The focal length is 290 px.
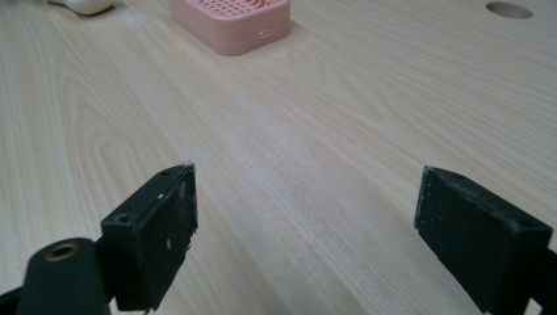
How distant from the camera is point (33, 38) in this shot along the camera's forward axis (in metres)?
0.277

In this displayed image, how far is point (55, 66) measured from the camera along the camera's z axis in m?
0.246

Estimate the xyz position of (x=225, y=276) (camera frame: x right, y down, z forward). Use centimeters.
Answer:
(-2.5, 5.5, 13.2)

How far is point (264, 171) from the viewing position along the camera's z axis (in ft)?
0.565

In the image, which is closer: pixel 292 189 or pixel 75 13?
pixel 292 189

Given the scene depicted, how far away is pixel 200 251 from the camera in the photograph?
0.140 metres

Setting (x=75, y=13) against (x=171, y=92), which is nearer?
(x=171, y=92)

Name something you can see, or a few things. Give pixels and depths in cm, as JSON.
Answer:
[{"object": "soap dish", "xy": [231, 22], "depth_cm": 24.0}]

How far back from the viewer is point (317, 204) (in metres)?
0.158

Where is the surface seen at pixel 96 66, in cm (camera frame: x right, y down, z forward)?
(-15.7, -7.9, 24.6)

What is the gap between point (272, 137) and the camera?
0.625 feet

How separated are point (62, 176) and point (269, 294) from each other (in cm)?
14.2

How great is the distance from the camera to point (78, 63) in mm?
249

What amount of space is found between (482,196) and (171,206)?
8.2cm

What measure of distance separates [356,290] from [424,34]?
263 mm

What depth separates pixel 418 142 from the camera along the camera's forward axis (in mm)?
187

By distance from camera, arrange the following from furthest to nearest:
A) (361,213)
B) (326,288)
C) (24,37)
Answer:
1. (24,37)
2. (361,213)
3. (326,288)

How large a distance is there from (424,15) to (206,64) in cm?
24.4
